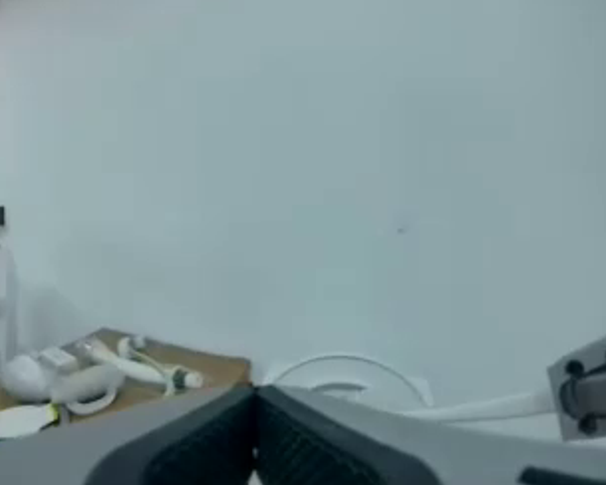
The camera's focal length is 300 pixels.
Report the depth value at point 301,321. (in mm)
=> 790 mm.
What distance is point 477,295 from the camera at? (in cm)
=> 70.7 cm.
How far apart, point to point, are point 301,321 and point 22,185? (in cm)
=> 131.4 cm.
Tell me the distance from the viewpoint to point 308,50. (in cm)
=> 72.8 cm.
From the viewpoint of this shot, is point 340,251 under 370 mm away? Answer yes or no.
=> No.
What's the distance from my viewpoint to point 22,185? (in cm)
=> 97.2 cm.
